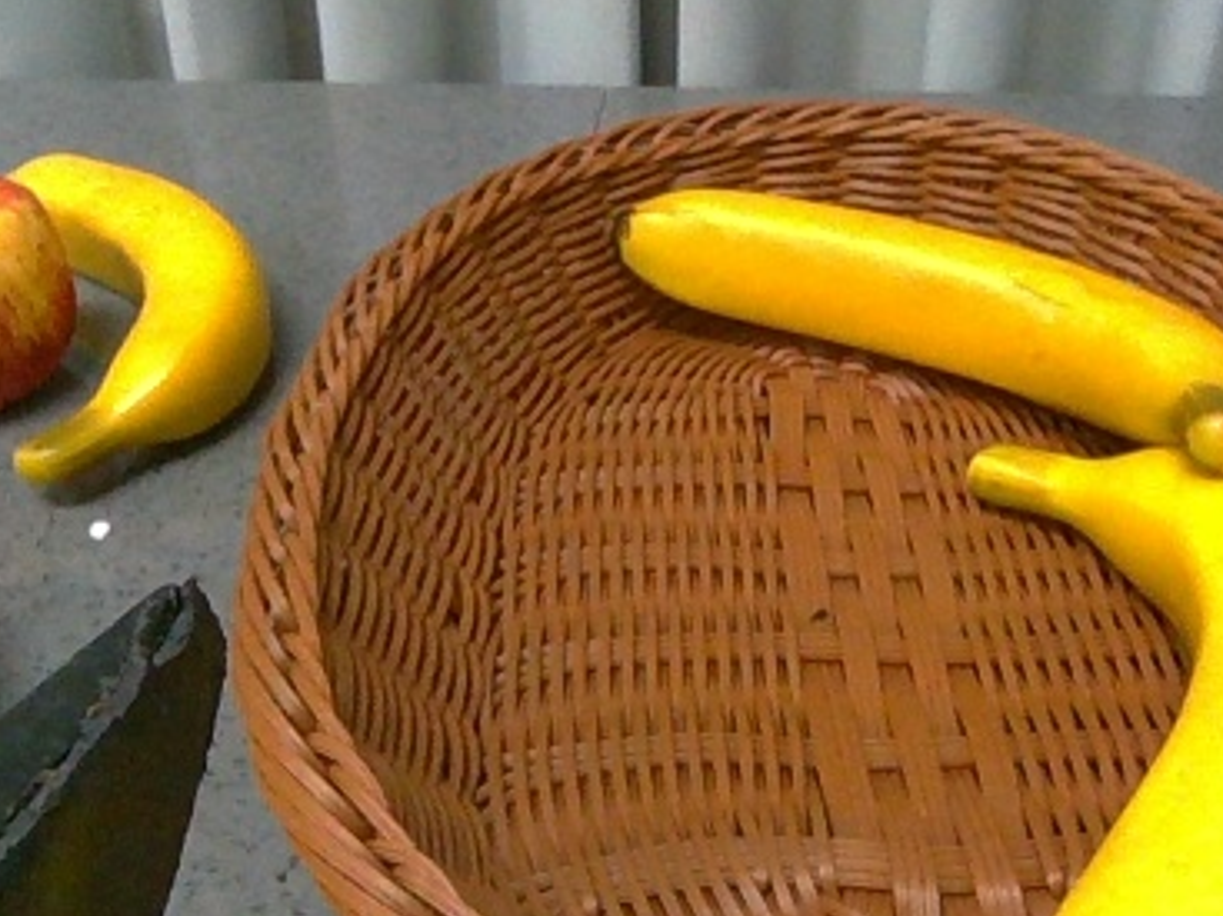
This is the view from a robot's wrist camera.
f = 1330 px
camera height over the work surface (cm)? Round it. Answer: around 23cm
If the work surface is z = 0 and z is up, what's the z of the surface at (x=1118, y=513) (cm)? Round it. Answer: around 3cm
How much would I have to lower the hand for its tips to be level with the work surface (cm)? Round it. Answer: around 16cm
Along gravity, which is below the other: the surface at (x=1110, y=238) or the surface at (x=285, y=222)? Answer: the surface at (x=285, y=222)
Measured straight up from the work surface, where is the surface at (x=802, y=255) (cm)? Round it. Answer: around 5cm
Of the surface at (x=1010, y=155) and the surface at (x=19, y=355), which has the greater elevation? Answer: the surface at (x=1010, y=155)
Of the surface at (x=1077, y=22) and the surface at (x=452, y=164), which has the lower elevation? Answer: the surface at (x=452, y=164)
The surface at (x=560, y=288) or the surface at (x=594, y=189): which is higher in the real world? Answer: the surface at (x=594, y=189)
